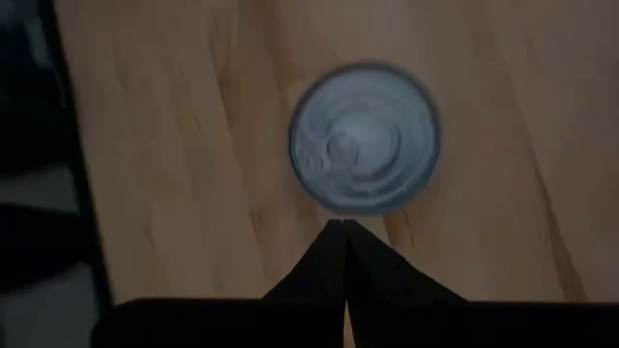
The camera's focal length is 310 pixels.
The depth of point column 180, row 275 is 249 mm.
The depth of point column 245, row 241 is 232 mm.
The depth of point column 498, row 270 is 181 mm.
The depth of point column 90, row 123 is 280 mm.
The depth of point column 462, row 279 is 187 mm.
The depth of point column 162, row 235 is 254 mm.
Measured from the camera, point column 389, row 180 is 180 mm away.
